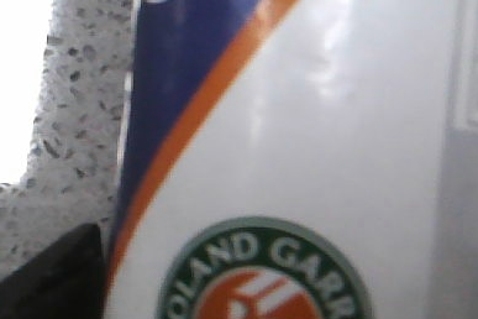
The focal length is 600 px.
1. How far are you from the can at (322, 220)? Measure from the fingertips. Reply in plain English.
About 51 mm from the can at (322, 220).
